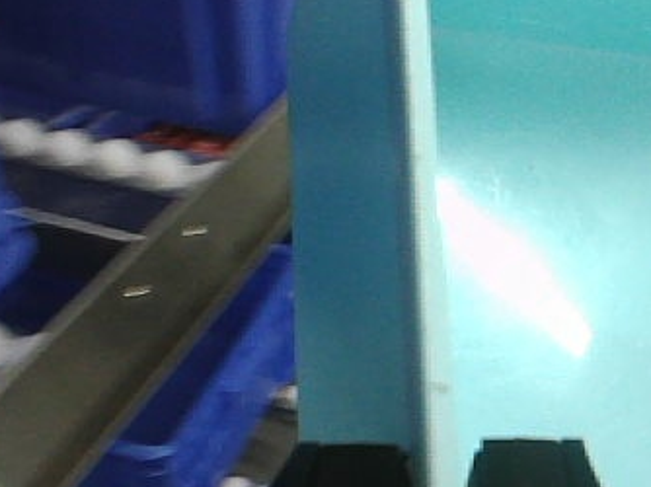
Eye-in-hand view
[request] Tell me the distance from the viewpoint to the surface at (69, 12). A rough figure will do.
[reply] About 65 cm.
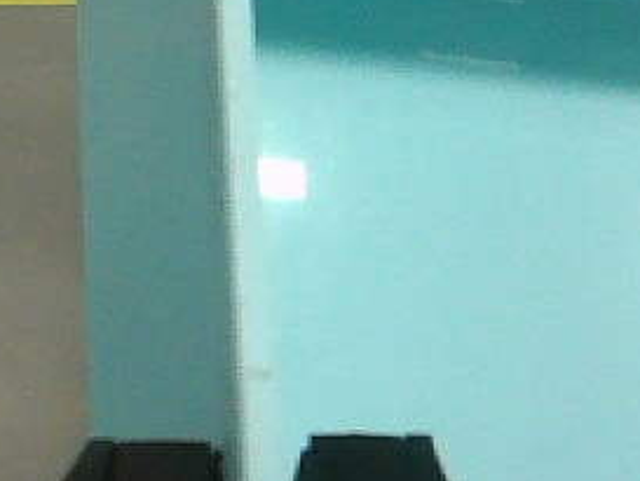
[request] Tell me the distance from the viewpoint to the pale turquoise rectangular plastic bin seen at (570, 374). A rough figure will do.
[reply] About 25 cm.
